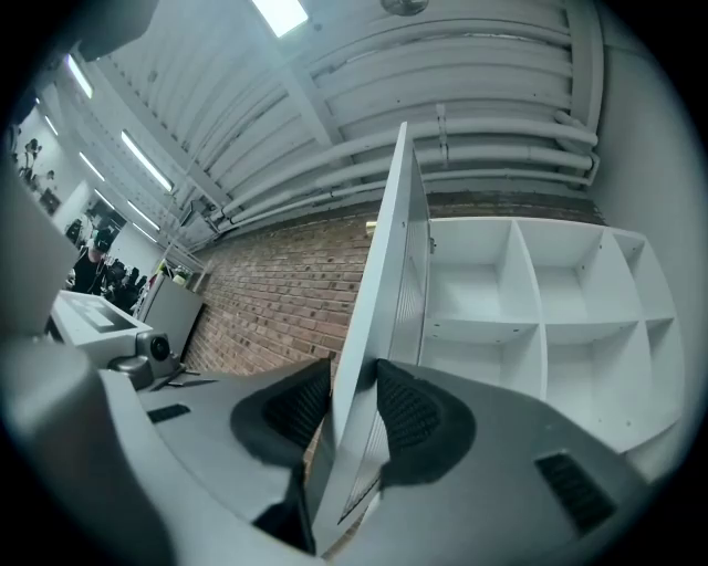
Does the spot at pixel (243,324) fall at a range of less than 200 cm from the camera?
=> Yes.
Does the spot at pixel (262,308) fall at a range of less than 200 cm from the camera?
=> Yes.
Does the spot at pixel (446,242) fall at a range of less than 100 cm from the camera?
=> Yes.
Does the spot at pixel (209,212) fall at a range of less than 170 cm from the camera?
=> No.
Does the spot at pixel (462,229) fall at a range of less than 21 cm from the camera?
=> No.
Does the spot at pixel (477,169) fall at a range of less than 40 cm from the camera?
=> No.
